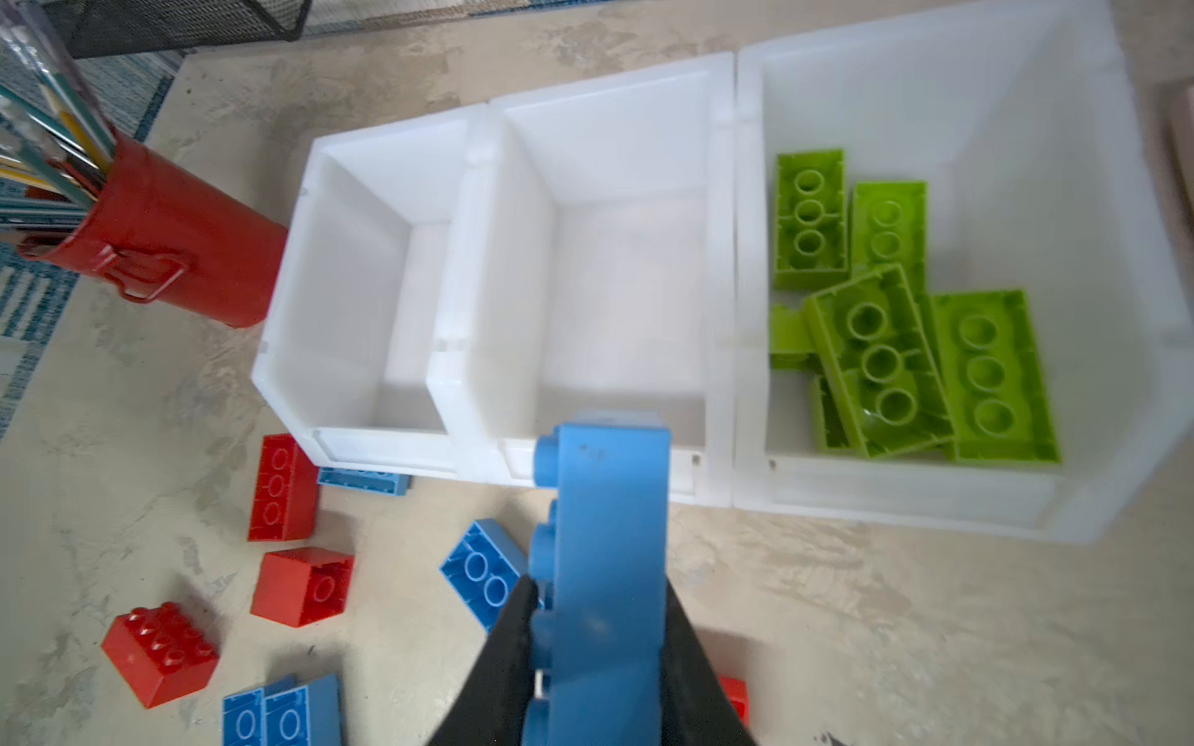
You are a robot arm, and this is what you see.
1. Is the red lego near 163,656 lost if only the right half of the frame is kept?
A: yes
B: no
A
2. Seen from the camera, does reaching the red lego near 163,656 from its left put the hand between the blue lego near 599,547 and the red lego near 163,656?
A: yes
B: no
B
